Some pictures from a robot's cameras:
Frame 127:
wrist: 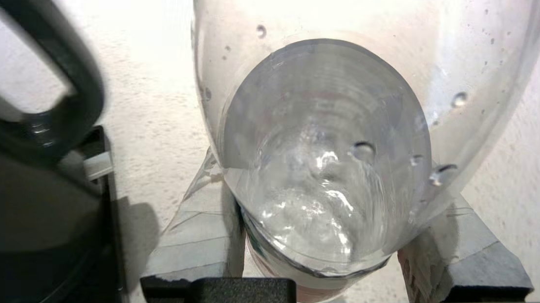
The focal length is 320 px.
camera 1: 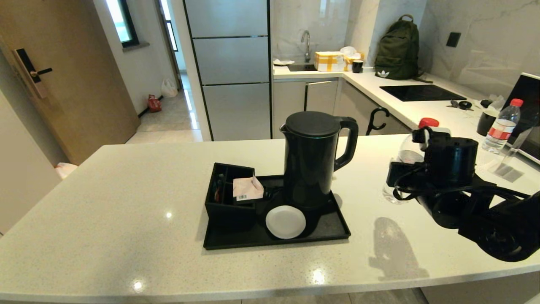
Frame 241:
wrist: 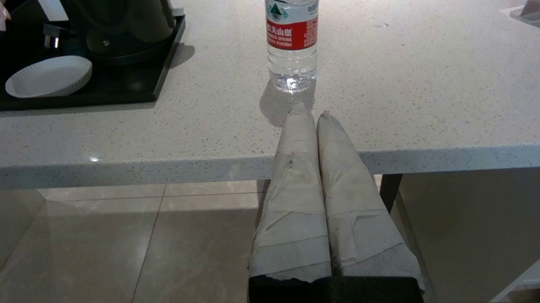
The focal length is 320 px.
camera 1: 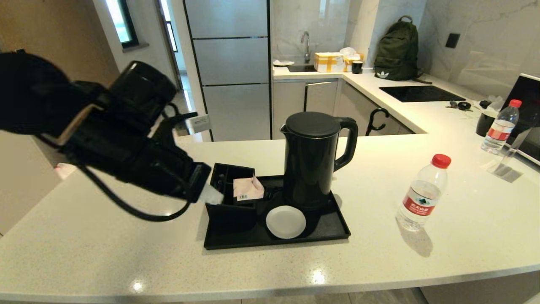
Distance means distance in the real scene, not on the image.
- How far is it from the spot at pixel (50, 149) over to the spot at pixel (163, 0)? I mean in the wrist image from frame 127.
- 28.0 cm
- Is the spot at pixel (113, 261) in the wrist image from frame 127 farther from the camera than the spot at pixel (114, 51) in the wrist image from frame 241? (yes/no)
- no
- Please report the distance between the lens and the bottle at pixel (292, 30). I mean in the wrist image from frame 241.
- 33.5 cm
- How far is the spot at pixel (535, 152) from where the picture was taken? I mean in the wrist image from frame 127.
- 26.7 cm
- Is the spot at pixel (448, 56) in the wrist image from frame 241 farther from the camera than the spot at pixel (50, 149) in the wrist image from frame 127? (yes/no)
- yes
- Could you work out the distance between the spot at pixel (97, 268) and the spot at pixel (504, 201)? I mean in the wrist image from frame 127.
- 32.3 cm
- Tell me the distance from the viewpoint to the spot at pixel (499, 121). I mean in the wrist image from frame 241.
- 31.8 cm
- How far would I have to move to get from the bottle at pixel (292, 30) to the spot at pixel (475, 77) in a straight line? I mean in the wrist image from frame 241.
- 24.0 cm
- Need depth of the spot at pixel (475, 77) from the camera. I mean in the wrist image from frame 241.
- 37.7 cm
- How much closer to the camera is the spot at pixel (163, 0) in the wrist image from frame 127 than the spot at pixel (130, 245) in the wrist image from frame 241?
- 85.4 cm
